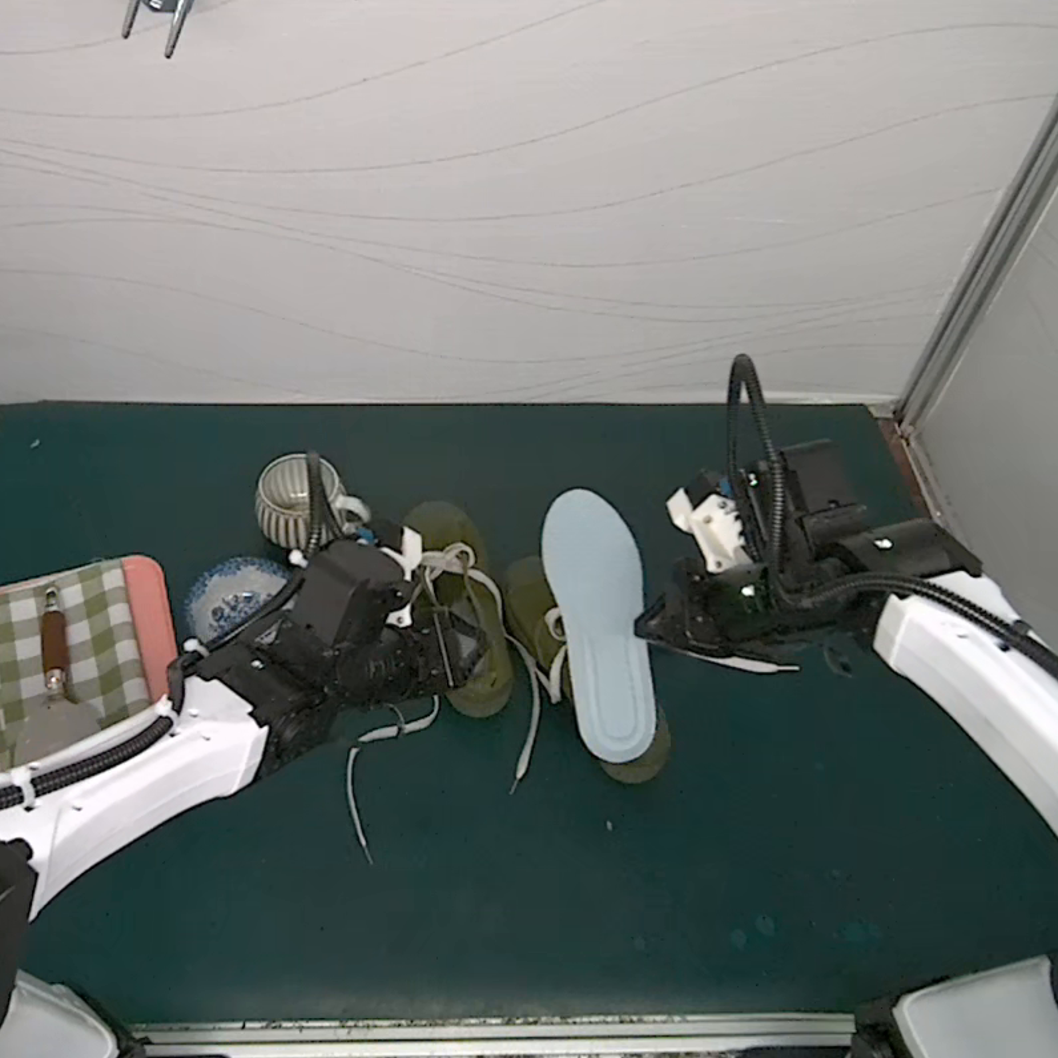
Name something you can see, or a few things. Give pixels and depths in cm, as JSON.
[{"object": "wooden handled utensil", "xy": [53, 620], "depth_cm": 102.0}]
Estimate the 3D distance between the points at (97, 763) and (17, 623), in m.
0.582
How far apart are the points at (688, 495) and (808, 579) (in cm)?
20.1
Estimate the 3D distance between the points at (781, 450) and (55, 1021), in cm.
58.4
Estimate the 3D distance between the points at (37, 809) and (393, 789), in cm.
48.5
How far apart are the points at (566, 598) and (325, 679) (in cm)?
27.6
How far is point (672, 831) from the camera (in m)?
0.895
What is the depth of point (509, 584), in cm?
102.7
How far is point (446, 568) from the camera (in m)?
1.002
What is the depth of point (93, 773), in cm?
49.9
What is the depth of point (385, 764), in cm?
93.8
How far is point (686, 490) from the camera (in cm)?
80.5
